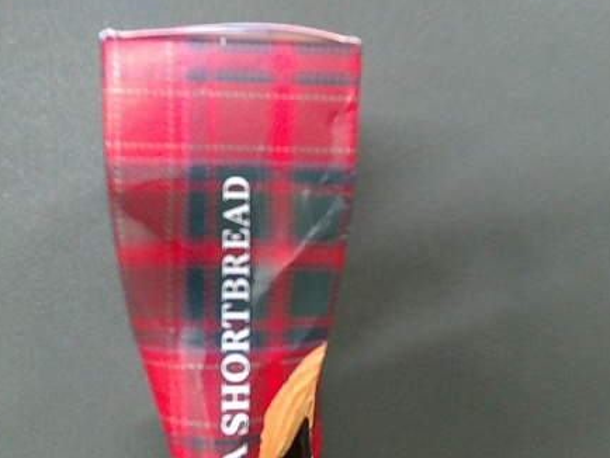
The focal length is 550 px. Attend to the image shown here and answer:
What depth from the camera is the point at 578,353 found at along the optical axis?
21.3 centimetres

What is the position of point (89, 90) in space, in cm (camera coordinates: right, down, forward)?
(-7.4, -4.7, 18.8)

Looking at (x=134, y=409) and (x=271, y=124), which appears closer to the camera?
(x=271, y=124)

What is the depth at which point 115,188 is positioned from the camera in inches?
3.49

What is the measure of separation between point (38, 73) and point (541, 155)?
18.1cm

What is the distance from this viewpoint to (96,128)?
7.43 inches

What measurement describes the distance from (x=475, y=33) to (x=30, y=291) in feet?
0.60

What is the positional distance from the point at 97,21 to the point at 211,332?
0.455 ft

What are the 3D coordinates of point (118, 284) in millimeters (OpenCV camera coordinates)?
(-67, 20, 194)

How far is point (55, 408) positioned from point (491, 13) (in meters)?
0.21

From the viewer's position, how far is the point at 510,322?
20.9 cm

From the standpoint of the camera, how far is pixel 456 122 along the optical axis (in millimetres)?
201

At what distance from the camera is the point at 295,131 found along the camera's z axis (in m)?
0.09

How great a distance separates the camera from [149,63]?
87mm

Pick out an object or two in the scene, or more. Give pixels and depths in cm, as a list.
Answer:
- carton (235, 242): 9.2 cm

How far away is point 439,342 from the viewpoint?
207mm

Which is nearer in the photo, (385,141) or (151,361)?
(151,361)
